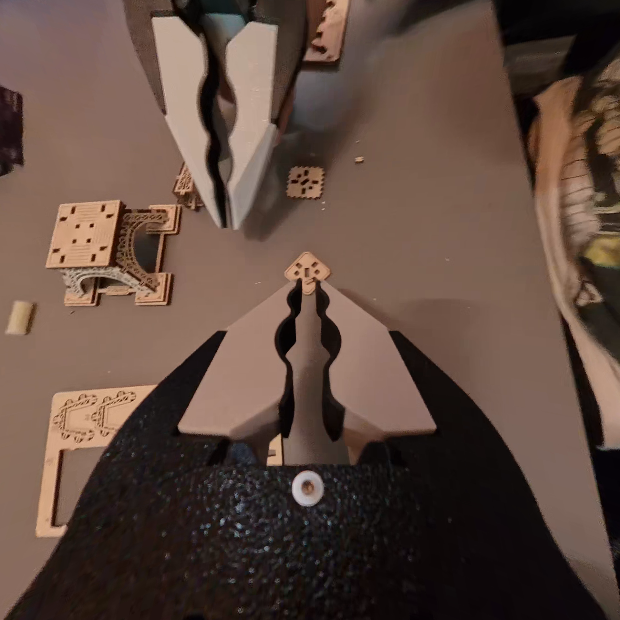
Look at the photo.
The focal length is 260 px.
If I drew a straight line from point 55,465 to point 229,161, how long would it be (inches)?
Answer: Approximately 10.1 in
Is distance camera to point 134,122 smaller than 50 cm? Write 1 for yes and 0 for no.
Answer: 1
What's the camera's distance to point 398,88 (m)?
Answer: Approximately 0.219 m
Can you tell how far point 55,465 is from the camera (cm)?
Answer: Approximately 17.8 cm
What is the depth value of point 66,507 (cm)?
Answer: Approximately 17.4 cm
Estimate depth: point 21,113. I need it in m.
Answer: Approximately 0.252 m
